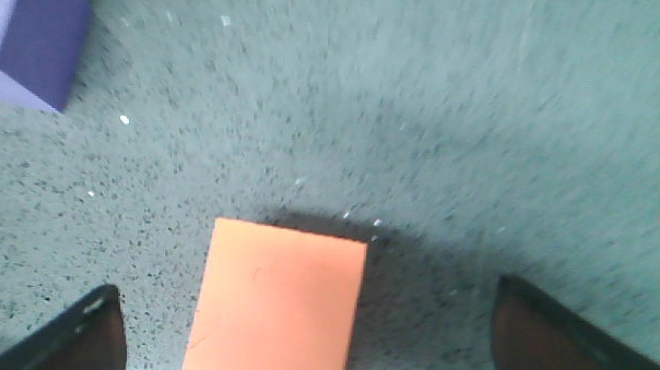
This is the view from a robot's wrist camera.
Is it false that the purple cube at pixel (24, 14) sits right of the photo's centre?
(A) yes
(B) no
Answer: A
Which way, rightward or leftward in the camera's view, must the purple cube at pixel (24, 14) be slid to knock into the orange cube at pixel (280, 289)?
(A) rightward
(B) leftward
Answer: A
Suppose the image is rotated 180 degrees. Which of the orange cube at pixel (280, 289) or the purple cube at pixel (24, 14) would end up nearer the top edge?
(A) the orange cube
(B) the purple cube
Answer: A
